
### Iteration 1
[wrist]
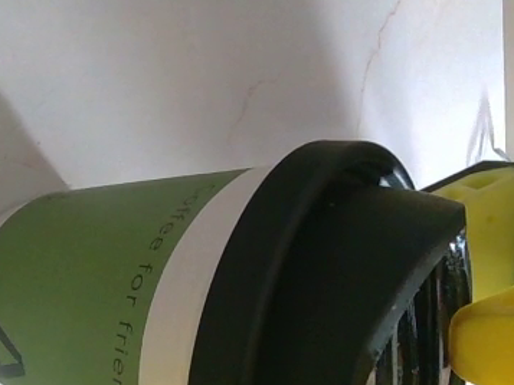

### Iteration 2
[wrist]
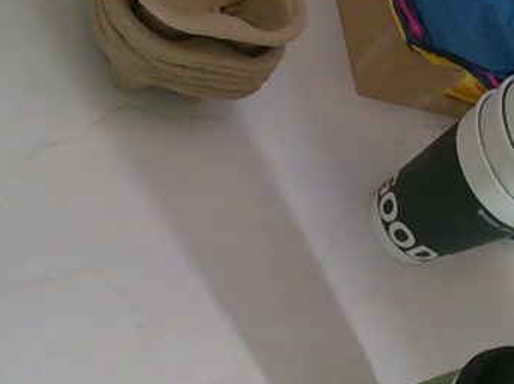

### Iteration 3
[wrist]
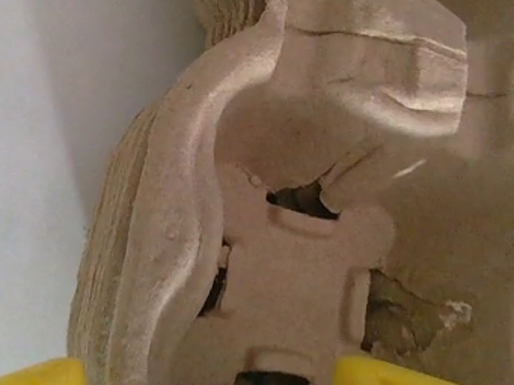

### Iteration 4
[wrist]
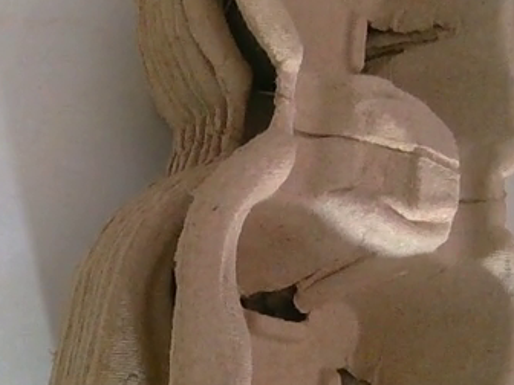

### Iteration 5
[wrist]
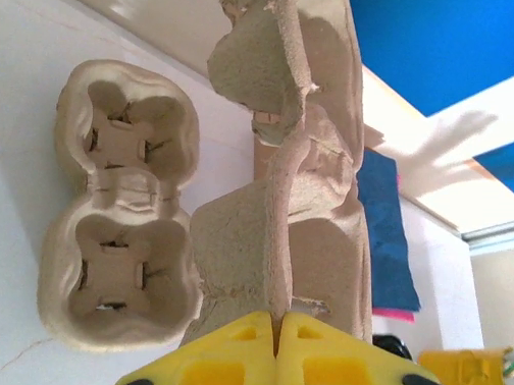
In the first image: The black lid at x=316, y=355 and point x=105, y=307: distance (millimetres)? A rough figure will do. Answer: 42
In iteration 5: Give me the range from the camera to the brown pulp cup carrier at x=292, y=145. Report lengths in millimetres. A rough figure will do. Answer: 116
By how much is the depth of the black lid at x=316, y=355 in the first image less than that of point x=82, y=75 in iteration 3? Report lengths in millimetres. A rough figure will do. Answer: 98
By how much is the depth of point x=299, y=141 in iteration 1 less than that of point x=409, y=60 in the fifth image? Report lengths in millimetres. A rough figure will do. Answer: 142
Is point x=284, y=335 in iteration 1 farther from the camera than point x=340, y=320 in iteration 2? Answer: No.
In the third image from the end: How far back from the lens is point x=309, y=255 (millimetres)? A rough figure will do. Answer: 162
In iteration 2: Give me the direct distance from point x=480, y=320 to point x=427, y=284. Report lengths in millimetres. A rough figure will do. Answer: 53
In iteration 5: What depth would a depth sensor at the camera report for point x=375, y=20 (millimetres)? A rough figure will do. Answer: 399
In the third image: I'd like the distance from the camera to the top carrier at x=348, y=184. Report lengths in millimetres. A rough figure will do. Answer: 161
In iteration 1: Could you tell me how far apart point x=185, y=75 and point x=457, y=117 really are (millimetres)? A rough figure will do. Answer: 319
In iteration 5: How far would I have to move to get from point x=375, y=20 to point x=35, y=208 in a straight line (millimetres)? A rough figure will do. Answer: 356
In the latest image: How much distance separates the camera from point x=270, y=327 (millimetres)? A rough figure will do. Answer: 83
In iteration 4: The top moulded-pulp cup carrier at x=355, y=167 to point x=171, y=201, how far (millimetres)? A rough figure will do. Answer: 39
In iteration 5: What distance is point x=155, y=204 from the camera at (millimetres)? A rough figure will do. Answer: 298
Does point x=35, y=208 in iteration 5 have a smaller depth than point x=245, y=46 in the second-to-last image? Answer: No.
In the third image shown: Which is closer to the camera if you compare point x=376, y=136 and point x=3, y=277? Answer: point x=376, y=136
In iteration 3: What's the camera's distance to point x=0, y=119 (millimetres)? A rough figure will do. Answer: 166
